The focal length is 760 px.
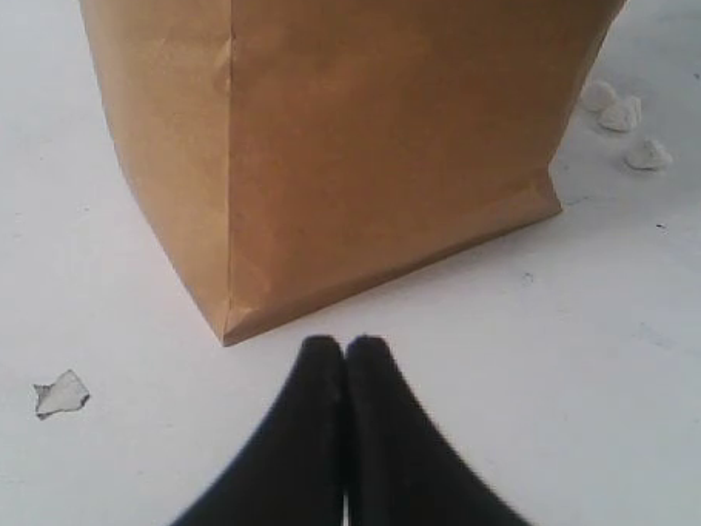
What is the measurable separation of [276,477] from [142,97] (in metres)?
0.251

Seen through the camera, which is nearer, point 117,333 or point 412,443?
point 412,443

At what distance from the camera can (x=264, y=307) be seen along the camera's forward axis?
13.11 inches

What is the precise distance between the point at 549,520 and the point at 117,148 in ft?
0.837

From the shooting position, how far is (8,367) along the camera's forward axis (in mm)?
318

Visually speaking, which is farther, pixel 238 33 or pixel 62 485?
pixel 62 485

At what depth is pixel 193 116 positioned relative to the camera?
0.282m

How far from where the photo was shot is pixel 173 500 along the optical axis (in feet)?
0.915

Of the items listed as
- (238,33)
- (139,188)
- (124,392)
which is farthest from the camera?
(139,188)

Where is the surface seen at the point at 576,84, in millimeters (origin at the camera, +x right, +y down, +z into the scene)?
(106, -84, 353)

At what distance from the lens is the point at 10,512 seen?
0.271m

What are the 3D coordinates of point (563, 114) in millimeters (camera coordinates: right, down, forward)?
(102, -71, 362)

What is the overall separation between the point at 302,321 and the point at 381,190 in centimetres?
7.3

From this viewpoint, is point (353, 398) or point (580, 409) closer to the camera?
point (353, 398)

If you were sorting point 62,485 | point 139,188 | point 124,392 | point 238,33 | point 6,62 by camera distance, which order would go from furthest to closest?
point 6,62
point 139,188
point 124,392
point 62,485
point 238,33

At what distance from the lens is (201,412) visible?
1.013 feet

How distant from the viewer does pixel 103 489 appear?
280 millimetres

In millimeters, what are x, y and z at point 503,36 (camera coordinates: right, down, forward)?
(61, -91, 299)

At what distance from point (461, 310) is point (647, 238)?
123mm

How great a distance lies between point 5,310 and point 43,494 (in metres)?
0.101

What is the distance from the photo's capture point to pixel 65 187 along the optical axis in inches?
16.46

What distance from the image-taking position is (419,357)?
339 mm

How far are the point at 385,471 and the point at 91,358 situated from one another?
0.884ft
